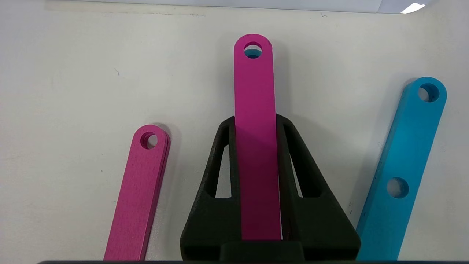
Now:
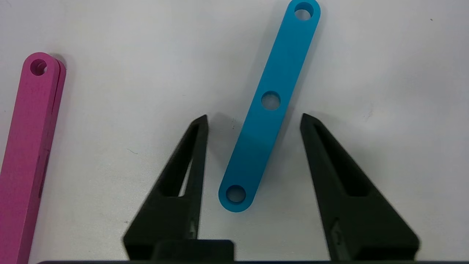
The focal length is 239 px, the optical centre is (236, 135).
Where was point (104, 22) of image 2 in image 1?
[211, 92]
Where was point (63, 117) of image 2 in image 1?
[166, 192]
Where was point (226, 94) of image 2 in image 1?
[341, 174]
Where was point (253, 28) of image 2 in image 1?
[367, 105]
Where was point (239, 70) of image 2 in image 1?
[354, 149]
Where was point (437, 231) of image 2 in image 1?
out of view
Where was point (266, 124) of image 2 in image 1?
[394, 214]
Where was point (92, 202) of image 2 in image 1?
out of view
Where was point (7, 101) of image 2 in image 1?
[109, 170]
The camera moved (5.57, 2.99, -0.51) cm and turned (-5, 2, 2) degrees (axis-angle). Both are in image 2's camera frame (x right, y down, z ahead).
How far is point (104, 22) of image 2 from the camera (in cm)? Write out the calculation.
In image 1: (211, 92)
Lens distortion: small
Corrected for the turn = (211, 92) rotated by (5, -2, -2) degrees = (200, 71)
Shift in x = 200 - 104 = 96 px
Pixels from centre = 200 - 236 = -36 px
Depth = (focal length * move right - pixels from centre * move ahead) / shift = (239 * 5.57 - (-36) * (-0.51)) / 96 = (1331.23 - 18.36) / 96 = 1312.87 / 96 = 13.7 cm
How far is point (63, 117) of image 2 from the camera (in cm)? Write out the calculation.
In image 1: (166, 192)
Lens distortion: small
Corrected for the turn = (166, 192) rotated by (5, -2, -2) degrees = (160, 173)
Shift in x = 160 - 63 = 97 px
Pixels from centre = 160 - 236 = -76 px
Depth = (focal length * move right - pixels from centre * move ahead) / shift = (239 * 5.57 - (-76) * (-0.51)) / 97 = (1331.23 - 38.76) / 97 = 1292.47 / 97 = 13.3 cm
